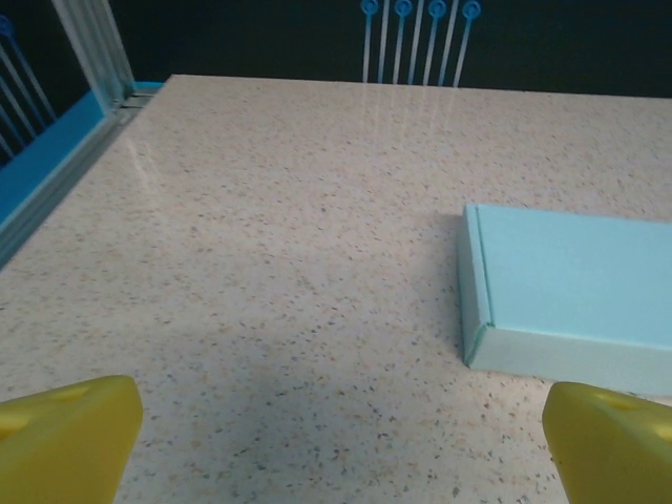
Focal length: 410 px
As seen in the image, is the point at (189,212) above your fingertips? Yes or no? Yes
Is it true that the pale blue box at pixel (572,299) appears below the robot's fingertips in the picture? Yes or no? No
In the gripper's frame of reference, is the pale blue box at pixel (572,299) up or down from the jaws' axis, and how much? Down: 5.1 cm
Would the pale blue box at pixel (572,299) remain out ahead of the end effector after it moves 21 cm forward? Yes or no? No
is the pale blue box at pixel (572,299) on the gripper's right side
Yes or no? Yes
